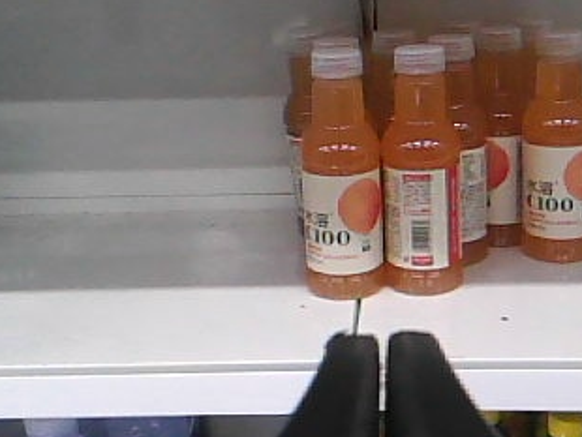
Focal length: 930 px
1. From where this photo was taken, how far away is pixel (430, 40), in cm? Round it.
76
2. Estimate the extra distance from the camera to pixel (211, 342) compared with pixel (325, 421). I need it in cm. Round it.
60
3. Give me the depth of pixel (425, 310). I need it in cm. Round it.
72
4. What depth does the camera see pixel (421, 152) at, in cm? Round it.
71
